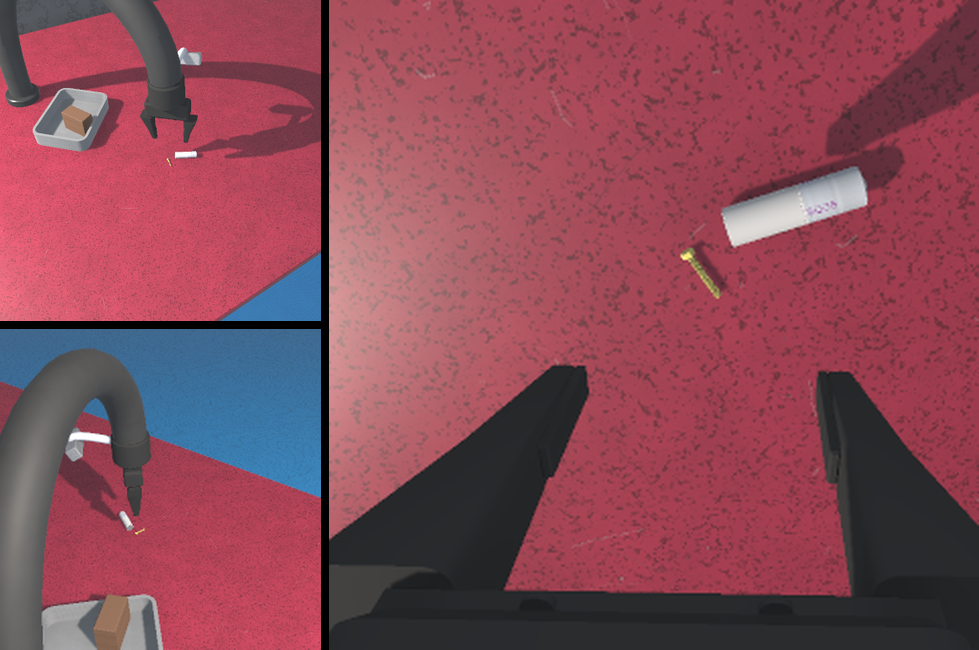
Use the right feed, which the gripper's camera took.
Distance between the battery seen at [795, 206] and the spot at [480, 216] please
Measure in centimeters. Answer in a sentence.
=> Going straight from the battery seen at [795, 206] to the spot at [480, 216] covers 11.1 cm.
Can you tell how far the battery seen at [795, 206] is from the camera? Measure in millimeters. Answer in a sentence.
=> The distance from the camera to the battery seen at [795, 206] is 189 mm.
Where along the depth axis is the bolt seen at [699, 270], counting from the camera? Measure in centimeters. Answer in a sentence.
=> The range from the camera to the bolt seen at [699, 270] is 21.6 cm.
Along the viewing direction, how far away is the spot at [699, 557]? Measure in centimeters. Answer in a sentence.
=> The distance between the lens and the spot at [699, 557] is 29.9 cm.
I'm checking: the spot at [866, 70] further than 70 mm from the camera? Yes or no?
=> yes
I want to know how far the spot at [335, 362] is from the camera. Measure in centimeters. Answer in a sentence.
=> The estimated depth of the spot at [335, 362] from the camera is 25.4 cm.
